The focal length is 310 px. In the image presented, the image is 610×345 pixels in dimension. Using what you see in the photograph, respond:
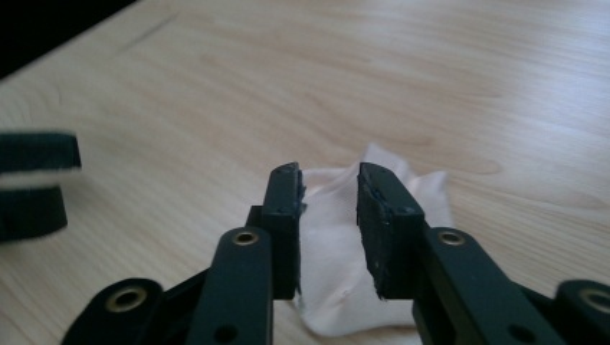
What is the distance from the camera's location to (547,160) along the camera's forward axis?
18.2cm

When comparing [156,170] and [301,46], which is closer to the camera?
[156,170]

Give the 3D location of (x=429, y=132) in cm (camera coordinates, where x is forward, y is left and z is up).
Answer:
(20.5, -8.2, 2.6)

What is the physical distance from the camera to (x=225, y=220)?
184mm

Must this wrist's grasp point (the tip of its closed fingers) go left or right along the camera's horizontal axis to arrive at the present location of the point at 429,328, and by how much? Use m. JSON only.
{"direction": "right", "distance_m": 0.017}

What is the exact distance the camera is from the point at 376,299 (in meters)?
0.147

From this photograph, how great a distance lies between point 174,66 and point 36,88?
13.6cm

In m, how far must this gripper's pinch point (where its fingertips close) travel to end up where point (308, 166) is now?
0.089

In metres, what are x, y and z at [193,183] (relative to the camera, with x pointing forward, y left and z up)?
(0.204, 0.072, -0.007)

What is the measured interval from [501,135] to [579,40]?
127mm

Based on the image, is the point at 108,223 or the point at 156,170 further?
the point at 156,170

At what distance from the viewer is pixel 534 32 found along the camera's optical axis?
254mm

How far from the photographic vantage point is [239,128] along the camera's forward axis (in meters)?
0.228

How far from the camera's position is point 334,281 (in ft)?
0.511

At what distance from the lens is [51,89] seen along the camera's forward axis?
28.8 cm

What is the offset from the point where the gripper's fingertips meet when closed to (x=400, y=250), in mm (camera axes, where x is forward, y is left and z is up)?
(-38, -14, -12)

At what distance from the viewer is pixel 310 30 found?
0.294 metres

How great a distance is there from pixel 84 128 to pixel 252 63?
0.482 ft

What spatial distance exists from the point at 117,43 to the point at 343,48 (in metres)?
0.236

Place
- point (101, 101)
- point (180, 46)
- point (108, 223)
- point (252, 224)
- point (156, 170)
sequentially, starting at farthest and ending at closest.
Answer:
point (180, 46) → point (101, 101) → point (156, 170) → point (108, 223) → point (252, 224)

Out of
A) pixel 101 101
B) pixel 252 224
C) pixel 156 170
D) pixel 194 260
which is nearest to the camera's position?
pixel 252 224

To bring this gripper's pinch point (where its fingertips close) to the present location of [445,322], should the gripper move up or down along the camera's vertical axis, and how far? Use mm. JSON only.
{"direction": "down", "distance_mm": 24}

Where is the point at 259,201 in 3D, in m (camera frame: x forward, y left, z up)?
(0.189, 0.027, -0.018)

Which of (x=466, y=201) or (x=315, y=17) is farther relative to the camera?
(x=315, y=17)

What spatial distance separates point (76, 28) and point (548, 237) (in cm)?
50.3

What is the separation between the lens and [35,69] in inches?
12.33

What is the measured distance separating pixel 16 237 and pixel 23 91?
0.774 ft
